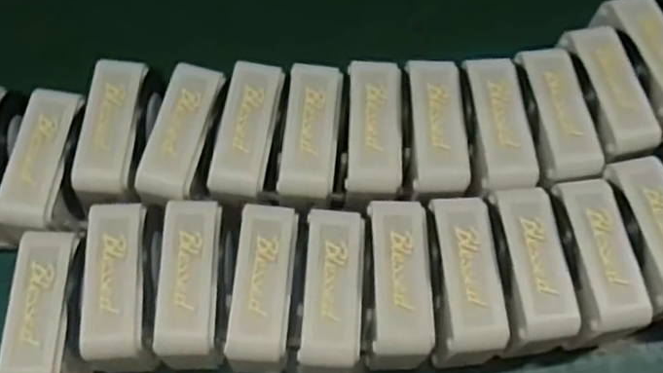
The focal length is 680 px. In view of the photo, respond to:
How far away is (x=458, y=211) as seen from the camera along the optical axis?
0.548 m

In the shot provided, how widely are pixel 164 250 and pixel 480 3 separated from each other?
0.444 m

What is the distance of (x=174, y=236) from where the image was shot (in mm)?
534

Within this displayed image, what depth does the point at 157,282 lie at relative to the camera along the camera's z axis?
1.718 ft

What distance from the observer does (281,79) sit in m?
0.592

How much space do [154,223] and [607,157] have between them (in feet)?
1.253

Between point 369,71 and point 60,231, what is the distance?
0.971 feet

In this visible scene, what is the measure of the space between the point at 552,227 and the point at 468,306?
0.095m

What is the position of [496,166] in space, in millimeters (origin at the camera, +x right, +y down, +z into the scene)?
(136, -17, 567)

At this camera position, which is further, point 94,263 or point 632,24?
point 632,24

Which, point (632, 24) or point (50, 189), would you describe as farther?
point (632, 24)

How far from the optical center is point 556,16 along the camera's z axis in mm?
781

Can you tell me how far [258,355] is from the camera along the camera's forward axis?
0.506 metres

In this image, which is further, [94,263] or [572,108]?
[572,108]

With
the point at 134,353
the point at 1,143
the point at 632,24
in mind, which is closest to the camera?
the point at 134,353

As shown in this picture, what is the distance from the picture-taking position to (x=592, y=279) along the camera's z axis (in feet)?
1.726

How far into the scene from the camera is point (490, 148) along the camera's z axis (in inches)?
22.40

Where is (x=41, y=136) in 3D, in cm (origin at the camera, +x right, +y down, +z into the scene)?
(-23.7, -4.1, 55.6)

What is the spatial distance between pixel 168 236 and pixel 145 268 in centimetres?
3.1

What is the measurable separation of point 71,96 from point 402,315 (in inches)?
13.00

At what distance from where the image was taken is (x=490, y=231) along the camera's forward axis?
1.777ft

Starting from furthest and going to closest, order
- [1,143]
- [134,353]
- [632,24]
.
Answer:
[632,24]
[1,143]
[134,353]

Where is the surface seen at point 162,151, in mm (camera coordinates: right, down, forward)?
(-140, -29, 562)
